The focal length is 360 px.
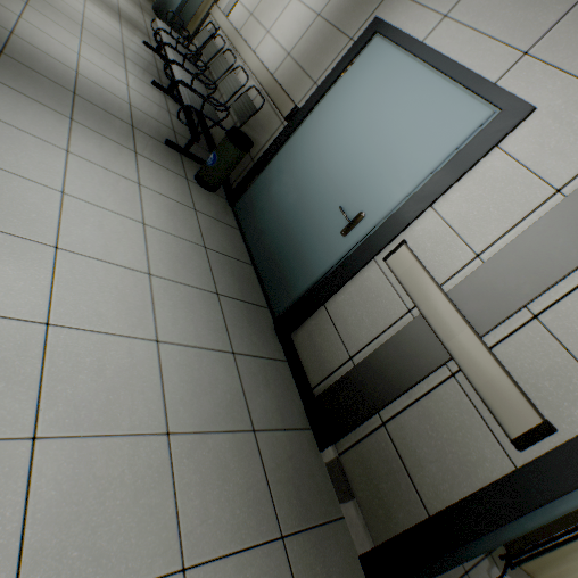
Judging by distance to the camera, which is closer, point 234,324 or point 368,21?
point 234,324

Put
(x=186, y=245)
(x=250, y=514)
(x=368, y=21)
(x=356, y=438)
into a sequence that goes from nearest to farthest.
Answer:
(x=250, y=514)
(x=356, y=438)
(x=186, y=245)
(x=368, y=21)

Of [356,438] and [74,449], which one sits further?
[356,438]

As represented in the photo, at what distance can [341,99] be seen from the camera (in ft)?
9.83

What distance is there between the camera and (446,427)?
1.82m

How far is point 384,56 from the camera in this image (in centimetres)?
277

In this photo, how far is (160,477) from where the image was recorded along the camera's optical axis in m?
1.58

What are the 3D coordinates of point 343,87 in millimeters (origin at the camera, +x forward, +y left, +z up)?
(3028, -477, 1767)

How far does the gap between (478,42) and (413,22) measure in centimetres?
71

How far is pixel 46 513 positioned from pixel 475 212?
7.40 feet

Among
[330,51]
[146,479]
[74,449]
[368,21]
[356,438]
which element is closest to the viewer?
[74,449]

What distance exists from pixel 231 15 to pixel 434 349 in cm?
583

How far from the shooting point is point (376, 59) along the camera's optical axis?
282 cm

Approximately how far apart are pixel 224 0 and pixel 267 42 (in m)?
2.34

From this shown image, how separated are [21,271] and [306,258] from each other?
1.72m

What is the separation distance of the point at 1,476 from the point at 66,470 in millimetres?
180

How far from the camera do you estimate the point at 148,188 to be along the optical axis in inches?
117

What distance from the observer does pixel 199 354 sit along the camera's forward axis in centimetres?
216

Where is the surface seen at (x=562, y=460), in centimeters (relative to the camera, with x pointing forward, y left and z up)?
(144, -111, -69)

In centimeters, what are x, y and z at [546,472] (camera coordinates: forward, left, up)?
(147, -106, -75)

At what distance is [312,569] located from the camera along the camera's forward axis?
1.75m

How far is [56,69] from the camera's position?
324cm

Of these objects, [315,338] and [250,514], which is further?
[315,338]
